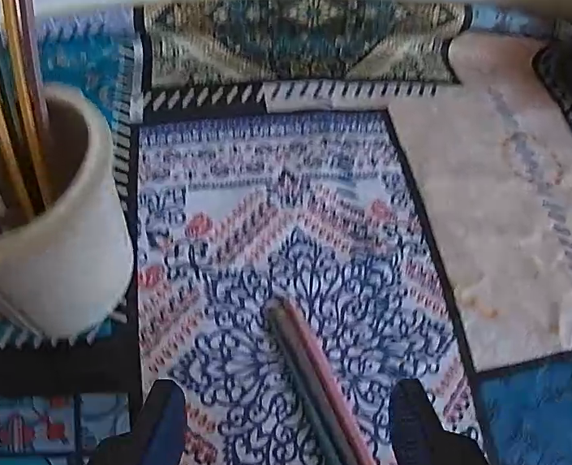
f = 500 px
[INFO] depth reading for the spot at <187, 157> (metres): 0.310
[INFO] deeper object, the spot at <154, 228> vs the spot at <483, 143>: spot at <483, 143>
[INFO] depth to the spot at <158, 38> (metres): 0.352
